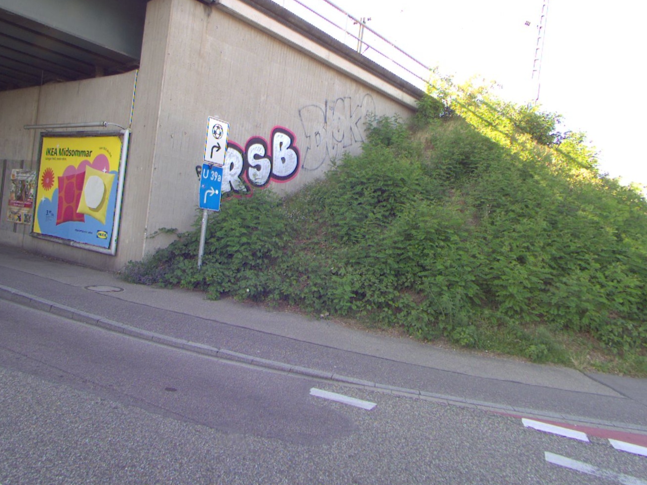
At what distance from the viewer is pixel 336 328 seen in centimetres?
795

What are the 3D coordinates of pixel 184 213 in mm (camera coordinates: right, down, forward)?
(-3178, -640, 10872)

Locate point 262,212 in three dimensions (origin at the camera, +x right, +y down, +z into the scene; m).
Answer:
(-1.55, -0.73, 12.10)

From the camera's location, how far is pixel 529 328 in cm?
855

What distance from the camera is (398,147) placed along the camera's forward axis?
48.5ft

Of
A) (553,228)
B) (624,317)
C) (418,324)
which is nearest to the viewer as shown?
(418,324)

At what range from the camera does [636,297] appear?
916 centimetres

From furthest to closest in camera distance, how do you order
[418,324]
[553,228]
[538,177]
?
[538,177] > [553,228] > [418,324]

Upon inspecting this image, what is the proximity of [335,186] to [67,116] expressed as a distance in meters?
7.17

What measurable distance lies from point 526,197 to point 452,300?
3955 millimetres

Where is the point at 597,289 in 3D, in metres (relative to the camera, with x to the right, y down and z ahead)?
(4.42, 0.73, 8.40)

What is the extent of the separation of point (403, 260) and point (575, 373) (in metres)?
3.24

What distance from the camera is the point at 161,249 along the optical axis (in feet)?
34.2

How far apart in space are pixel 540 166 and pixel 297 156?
6020 mm

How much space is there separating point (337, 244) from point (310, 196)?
268 centimetres

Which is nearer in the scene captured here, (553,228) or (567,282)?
(567,282)

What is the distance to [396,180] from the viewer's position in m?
11.2

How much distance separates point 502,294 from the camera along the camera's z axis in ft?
27.9

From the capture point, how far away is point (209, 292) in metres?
9.34

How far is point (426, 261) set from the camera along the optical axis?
9.25 meters

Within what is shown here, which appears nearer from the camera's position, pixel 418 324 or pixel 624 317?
pixel 418 324

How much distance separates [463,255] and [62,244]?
9.58 m

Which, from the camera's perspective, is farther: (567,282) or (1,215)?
(1,215)
